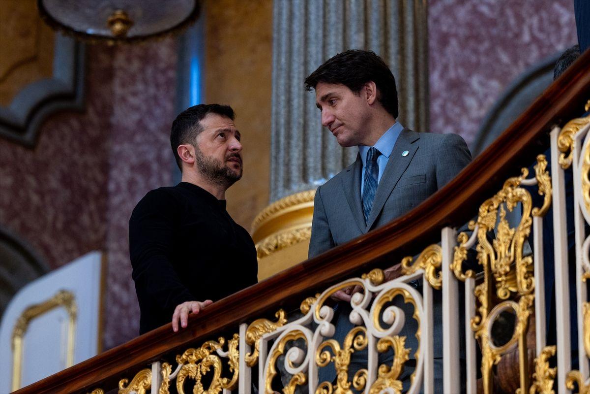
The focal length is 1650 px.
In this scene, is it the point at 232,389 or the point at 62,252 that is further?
the point at 62,252

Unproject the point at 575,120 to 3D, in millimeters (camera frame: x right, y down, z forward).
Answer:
(650, -177, 3835)

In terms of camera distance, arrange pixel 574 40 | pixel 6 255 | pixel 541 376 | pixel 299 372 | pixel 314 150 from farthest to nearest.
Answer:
pixel 6 255 > pixel 574 40 > pixel 314 150 > pixel 299 372 > pixel 541 376

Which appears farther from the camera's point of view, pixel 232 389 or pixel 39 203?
pixel 39 203

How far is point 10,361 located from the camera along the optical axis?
12689 millimetres

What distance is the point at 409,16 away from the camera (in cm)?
829

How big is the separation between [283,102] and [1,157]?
5.38 metres

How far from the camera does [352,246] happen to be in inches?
172

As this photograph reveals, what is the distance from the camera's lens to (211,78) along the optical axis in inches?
520

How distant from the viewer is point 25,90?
1364 centimetres

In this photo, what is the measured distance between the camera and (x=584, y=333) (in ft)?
11.7

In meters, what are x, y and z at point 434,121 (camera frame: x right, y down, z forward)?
(0.97, -0.52, 11.51)

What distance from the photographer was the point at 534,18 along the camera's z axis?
11.1 metres

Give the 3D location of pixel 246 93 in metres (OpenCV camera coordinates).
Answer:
(-0.37, -0.79, 12.74)

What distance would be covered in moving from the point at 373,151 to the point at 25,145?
8.62 metres

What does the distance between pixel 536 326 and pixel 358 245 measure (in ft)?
2.54

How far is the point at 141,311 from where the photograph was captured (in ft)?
17.6

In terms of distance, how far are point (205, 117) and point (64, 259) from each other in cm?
788

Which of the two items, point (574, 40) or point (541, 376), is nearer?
point (541, 376)

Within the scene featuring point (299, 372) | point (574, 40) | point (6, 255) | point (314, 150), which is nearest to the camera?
point (299, 372)

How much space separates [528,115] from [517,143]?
8cm

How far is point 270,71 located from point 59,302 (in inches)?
93.3

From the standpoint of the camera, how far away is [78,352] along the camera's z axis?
1213 cm
